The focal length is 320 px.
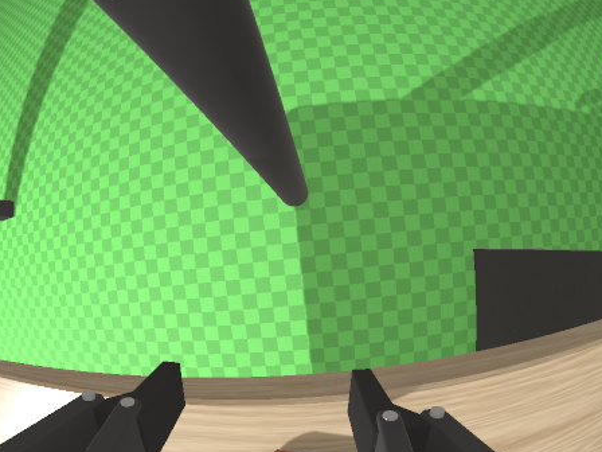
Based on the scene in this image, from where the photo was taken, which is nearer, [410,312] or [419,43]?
[410,312]

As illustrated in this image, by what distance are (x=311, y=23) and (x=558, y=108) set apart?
3.462 ft

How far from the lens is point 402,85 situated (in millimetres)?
1013

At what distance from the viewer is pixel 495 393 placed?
107 mm

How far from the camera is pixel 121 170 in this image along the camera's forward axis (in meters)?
1.07

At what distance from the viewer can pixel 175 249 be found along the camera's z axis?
3.380ft

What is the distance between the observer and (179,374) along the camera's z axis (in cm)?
10.7

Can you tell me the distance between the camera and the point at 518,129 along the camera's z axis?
3.187ft

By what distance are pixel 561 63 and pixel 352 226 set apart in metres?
1.26

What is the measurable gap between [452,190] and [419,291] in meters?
0.35

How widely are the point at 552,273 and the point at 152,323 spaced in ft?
3.99

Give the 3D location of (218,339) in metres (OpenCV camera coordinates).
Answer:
(-0.280, 0.379, 0.998)

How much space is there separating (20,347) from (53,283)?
19.11 inches

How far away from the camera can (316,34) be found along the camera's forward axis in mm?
1051

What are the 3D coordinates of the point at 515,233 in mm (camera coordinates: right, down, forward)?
(755, 6, 948)

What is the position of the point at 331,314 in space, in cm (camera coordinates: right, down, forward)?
(9.7, 27.8, 97.7)

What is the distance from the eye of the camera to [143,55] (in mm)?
1104

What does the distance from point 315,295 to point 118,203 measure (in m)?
0.80

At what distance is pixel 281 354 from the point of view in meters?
0.98
